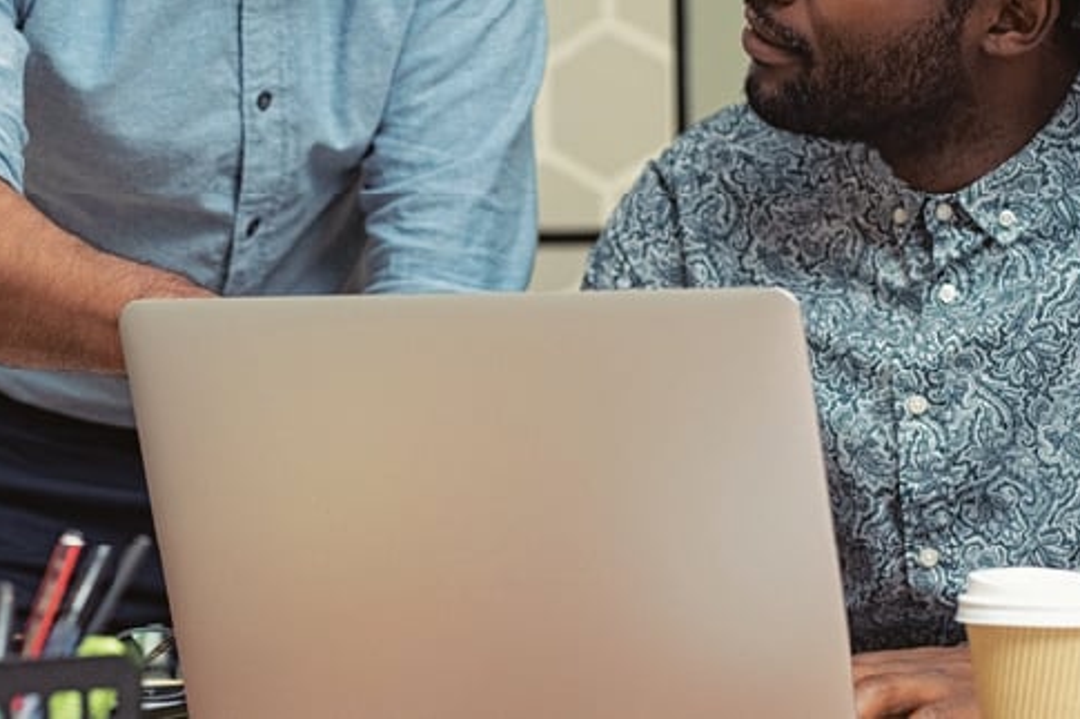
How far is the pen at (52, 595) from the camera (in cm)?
108.3
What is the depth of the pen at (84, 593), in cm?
107.2
